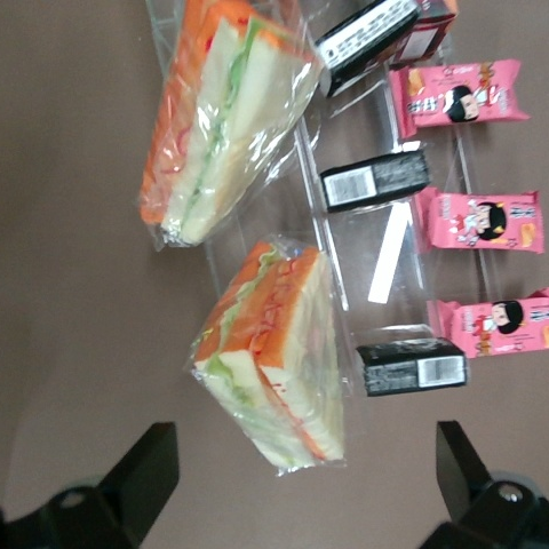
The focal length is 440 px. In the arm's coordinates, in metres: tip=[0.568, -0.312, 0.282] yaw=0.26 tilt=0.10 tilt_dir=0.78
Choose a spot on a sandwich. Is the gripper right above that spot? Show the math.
Sandwich: pixel (278, 366)
Spot straight below the gripper: (309, 381)
Offset right in the image ≈ -0.013 m
Offset up in the image ≈ 0.014 m
Image right, in the arm's axes = (cos(yaw), sin(yaw)) = (cos(0.26), sin(0.26)) = (0.966, 0.257)
Image up, in the arm's axes = (-sin(yaw), cos(yaw)) = (-0.257, 0.966)
Move = offset right × image right + offset up × image up = -0.013 × (0.966, 0.257) + 0.014 × (-0.257, 0.966) = (-0.016, 0.010) m
Target = tip + move = (0.568, -0.312) + (-0.016, 0.010) = (0.552, -0.302) m
Length of the move = √((-0.016)² + 0.010²) = 0.019 m
Lined up (within 0.02 m)? 0.019 < 0.02, so yes
